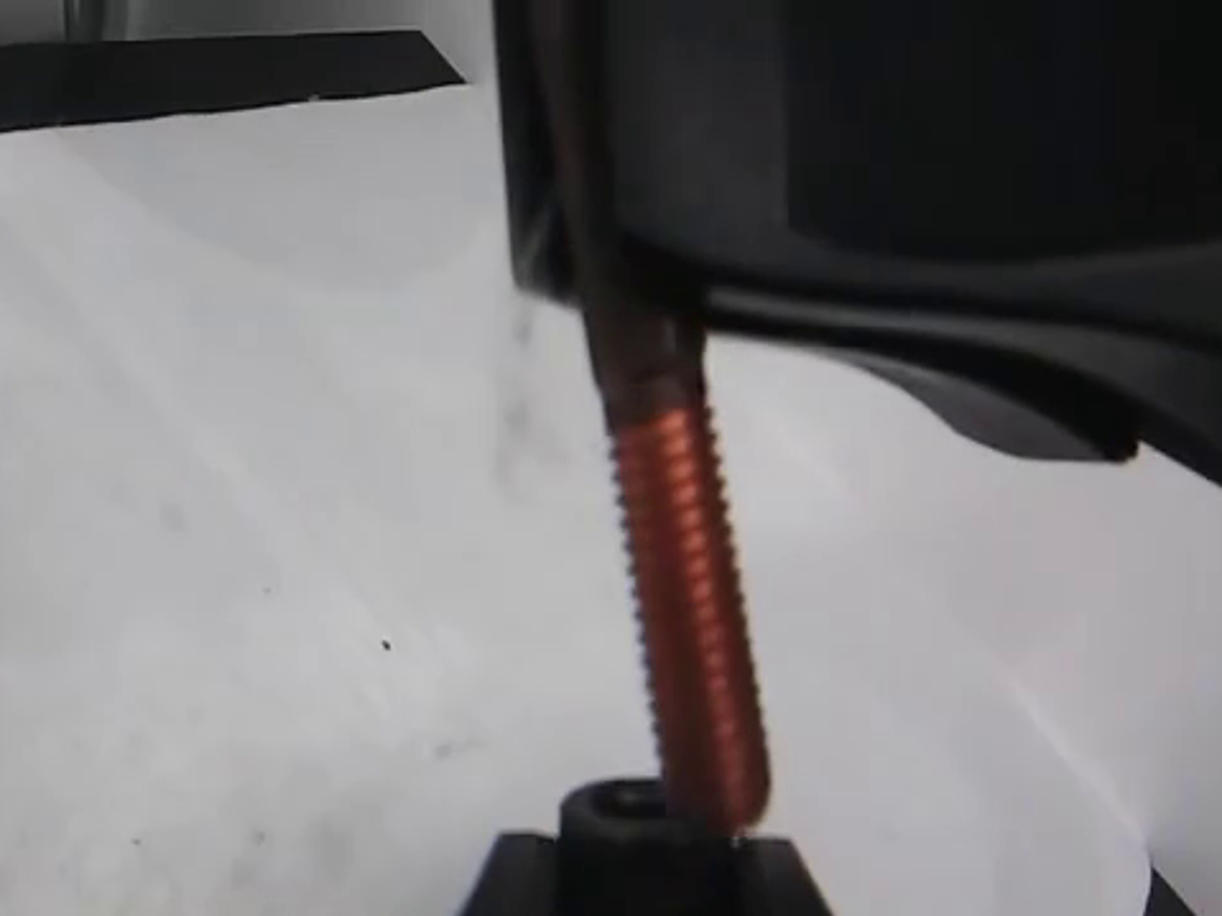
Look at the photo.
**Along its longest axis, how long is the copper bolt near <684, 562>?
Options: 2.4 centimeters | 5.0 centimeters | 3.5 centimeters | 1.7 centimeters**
3.5 centimeters

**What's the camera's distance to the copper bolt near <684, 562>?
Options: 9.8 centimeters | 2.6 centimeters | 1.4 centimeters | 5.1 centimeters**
9.8 centimeters

